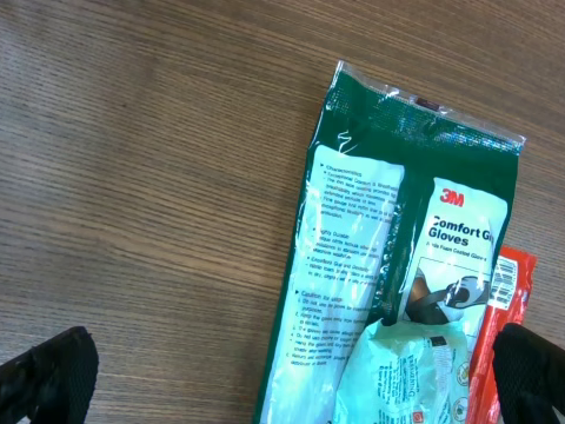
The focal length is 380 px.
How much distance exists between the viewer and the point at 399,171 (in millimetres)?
208

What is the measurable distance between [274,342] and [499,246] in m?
0.15

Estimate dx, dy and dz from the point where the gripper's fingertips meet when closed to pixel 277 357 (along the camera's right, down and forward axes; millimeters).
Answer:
(-6, 40, 98)

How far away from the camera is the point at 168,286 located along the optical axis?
0.20 metres

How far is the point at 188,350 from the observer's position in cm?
19.9

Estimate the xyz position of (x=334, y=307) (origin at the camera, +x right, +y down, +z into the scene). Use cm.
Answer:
(2.8, 5.0, 19.9)

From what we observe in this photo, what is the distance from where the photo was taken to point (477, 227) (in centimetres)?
21.8

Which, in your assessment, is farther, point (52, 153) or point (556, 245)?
point (556, 245)

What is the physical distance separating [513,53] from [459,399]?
0.705 ft

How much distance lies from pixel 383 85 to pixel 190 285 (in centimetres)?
15.5

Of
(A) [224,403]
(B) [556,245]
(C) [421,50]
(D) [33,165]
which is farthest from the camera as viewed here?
(B) [556,245]

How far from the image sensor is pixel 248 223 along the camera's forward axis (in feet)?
0.67

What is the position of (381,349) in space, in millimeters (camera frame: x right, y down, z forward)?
(46, 64, 176)

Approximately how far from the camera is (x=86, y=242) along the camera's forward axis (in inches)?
7.37

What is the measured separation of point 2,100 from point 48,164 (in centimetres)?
3.4

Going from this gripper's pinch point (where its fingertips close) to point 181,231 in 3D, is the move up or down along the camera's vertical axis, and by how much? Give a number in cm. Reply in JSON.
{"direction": "up", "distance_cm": 2.4}

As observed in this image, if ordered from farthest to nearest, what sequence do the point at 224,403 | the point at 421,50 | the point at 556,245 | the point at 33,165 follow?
the point at 556,245 > the point at 421,50 > the point at 224,403 > the point at 33,165

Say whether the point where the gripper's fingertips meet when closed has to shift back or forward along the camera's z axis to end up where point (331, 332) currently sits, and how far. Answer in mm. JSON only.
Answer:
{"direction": "forward", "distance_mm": 103}

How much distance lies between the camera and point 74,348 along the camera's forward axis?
0.269 ft

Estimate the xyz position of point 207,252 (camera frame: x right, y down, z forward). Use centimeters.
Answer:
(-3.9, 2.1, 20.0)

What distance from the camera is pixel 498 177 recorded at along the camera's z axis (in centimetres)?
22.7

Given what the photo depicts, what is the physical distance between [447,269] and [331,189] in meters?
0.09

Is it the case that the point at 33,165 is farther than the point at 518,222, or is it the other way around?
the point at 518,222

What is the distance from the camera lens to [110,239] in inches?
7.47

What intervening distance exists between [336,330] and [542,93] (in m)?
0.21

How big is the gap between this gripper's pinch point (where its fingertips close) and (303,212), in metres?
0.11

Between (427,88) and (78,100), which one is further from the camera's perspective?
(427,88)
